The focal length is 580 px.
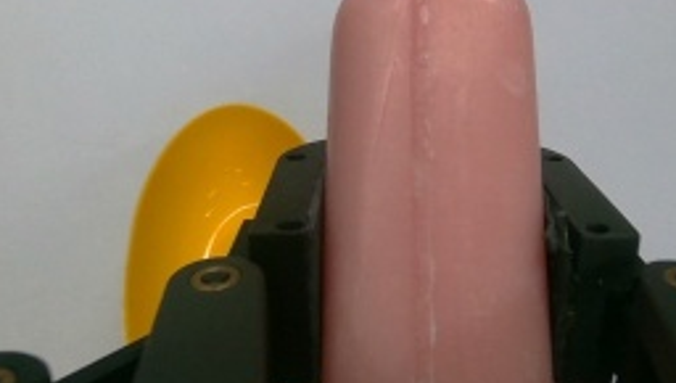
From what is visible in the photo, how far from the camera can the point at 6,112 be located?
28.2cm

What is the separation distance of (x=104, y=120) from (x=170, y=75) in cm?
3.7

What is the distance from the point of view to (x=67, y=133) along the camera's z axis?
27.6 cm

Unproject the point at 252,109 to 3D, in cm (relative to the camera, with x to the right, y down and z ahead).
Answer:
(-3.0, -2.9, 20.7)

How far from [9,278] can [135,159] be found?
0.071 meters

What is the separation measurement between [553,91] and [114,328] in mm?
222

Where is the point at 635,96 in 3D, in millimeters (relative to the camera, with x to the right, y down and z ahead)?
(143, -46, 265)

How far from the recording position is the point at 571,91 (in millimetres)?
269

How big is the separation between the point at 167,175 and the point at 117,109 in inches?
3.78

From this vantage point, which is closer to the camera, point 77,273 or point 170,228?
point 170,228

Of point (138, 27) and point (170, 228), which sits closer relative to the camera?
point (170, 228)

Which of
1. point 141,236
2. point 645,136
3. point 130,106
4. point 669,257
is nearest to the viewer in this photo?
point 141,236

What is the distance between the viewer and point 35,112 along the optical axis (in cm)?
28.1

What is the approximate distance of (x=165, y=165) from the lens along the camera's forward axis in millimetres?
201

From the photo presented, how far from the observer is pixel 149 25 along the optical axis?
0.299 m

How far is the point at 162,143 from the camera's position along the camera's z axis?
271 mm

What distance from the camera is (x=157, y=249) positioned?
0.648ft
